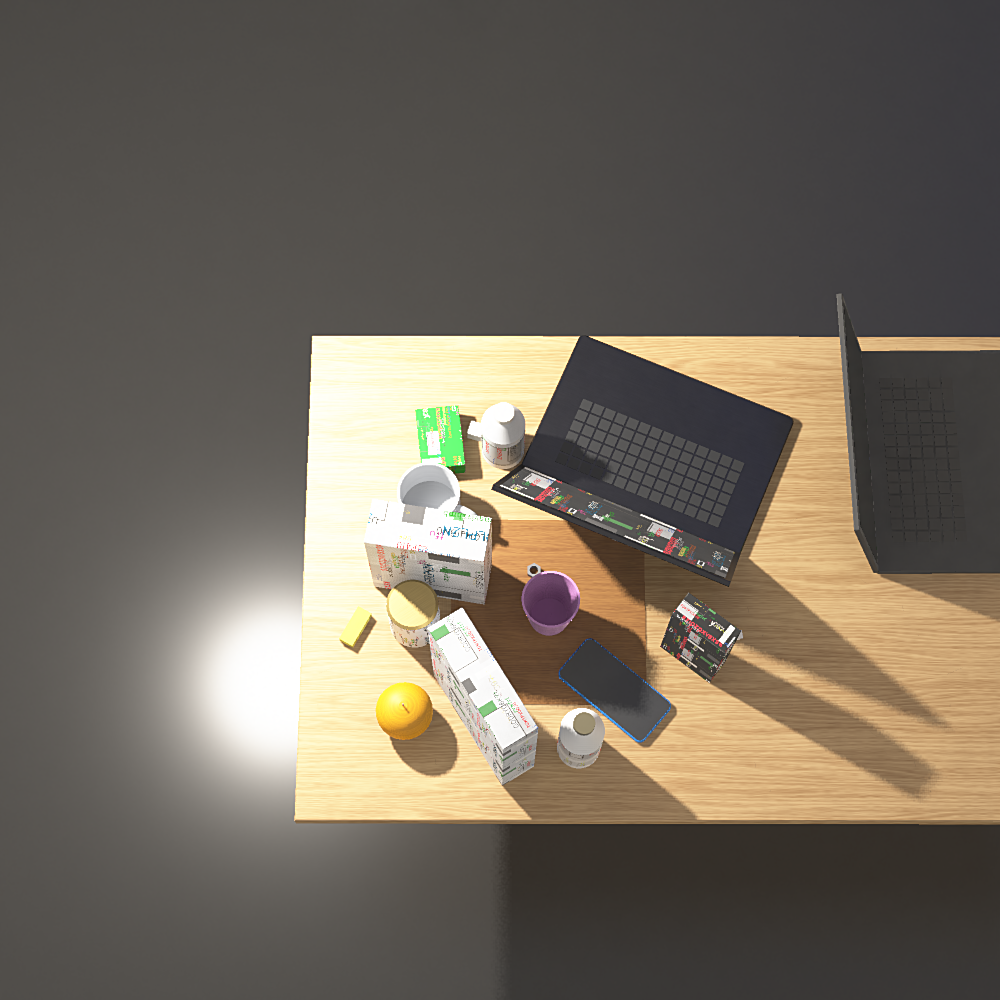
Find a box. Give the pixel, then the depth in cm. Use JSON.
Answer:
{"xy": [483, 696], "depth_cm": 232.6}

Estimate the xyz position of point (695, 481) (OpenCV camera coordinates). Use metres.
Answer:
(0.294, -0.028, 2.702)

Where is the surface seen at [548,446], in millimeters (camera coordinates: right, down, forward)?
(73, -81, 2720)

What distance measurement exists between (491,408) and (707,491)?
352 mm

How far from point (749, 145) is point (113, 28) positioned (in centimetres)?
138.8

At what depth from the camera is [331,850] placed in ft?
10.880

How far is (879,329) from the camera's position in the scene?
11.995 ft

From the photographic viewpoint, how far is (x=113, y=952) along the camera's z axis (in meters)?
3.256

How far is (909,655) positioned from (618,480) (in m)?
0.498

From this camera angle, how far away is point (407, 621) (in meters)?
2.530

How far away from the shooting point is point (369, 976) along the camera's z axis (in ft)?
10.644

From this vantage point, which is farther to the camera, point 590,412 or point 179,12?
point 179,12

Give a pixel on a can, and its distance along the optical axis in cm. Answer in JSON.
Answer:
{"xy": [412, 612], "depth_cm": 253.4}

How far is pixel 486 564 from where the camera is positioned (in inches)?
99.23

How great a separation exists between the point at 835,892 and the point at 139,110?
213.4 centimetres

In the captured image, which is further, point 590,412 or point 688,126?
point 688,126

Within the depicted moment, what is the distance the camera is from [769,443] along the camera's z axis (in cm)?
272.2

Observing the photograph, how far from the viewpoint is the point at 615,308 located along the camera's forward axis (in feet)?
12.037

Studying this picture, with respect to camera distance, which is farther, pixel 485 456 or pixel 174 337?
pixel 174 337
